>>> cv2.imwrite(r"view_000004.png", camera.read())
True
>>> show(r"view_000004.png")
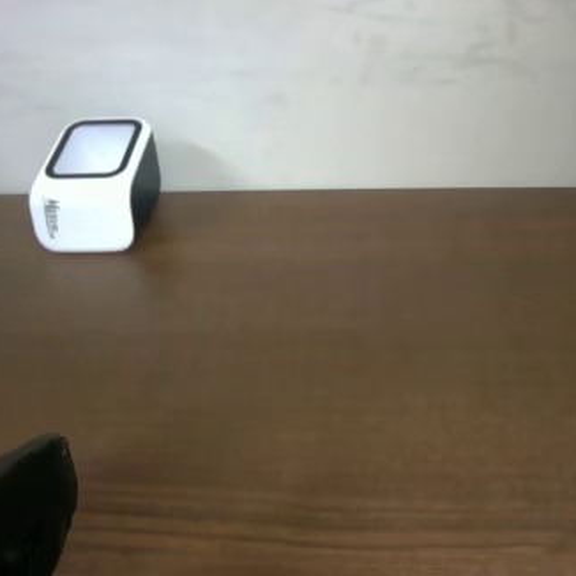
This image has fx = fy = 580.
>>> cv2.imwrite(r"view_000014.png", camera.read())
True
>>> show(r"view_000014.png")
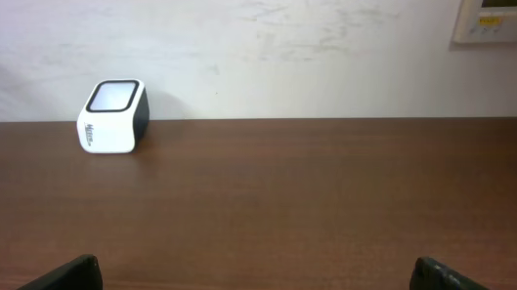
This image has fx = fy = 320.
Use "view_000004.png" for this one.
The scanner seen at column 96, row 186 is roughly 11.5 cm across.
